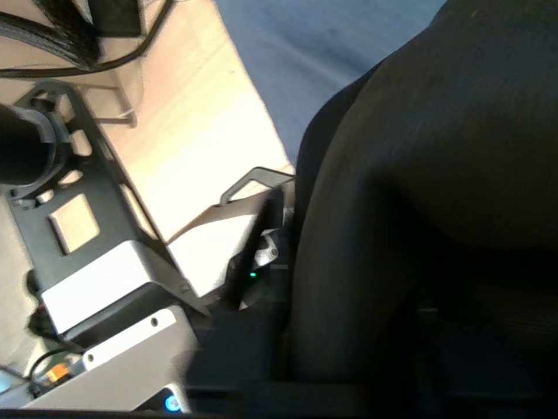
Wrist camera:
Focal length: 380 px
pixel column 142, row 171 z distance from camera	1518 mm
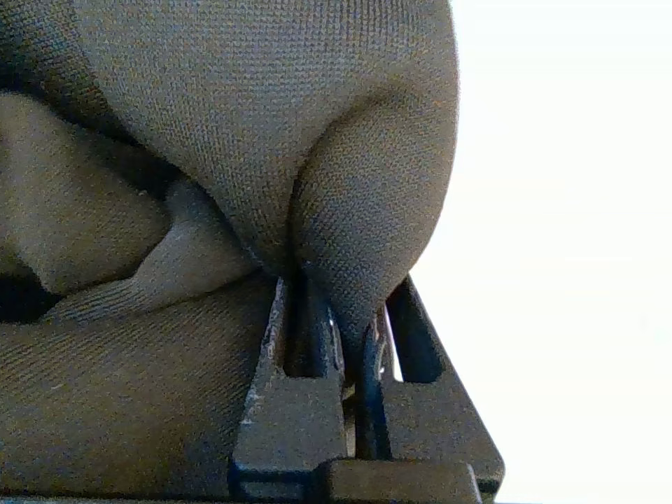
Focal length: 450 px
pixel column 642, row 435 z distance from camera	322 mm
